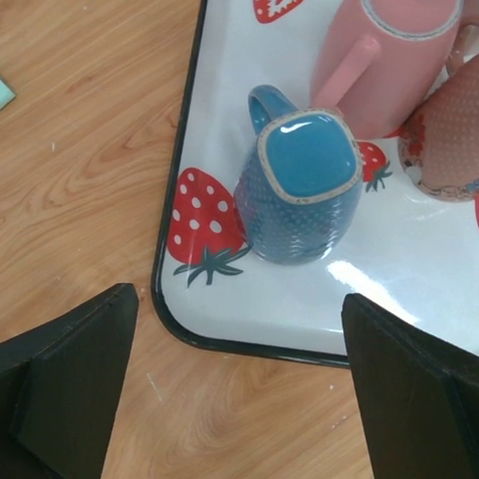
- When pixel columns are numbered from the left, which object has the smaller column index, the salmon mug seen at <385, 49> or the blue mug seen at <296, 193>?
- The blue mug.
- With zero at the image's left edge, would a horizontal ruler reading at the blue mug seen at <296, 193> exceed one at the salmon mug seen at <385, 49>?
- No.
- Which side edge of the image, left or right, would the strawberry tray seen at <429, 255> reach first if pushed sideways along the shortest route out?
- Right.
